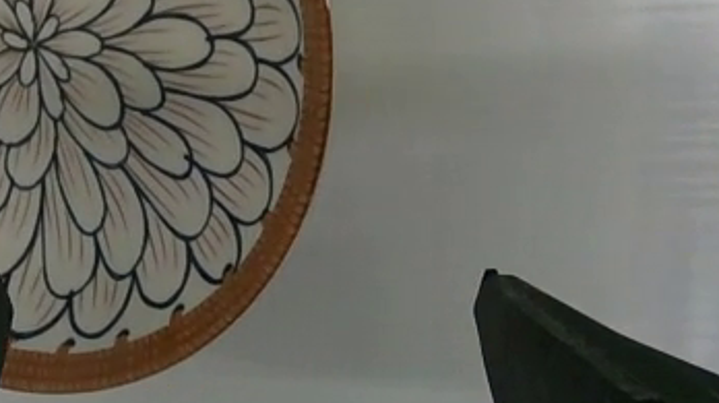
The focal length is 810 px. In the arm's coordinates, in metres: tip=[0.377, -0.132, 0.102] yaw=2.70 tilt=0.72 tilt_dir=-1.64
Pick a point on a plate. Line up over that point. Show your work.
Plate: pixel (15, 25)
Going straight down, the gripper lands at: (344, 191)
Gap right in the picture ~ -0.102 m
Gap up in the picture ~ 0.047 m
Picture right, in the arm's axes = (cos(yaw), sin(yaw)) = (cos(2.70), sin(2.70)) = (-0.904, 0.427)
Picture up, in the arm's axes = (-sin(yaw), cos(yaw)) = (-0.427, -0.904)
Move = gap right * picture right + gap up * picture up = -0.102 * (-0.904, 0.427) + 0.047 * (-0.427, -0.904) = (0.072, -0.086) m
New position = tip + move = (0.377, -0.132) + (0.072, -0.086) = (0.449, -0.218) m
Length of the move = sqrt(0.072**2 + (-0.086)**2) = 0.112 m
Lined up before the move (within 0.02 m)? 0.112 >= 0.02, so no
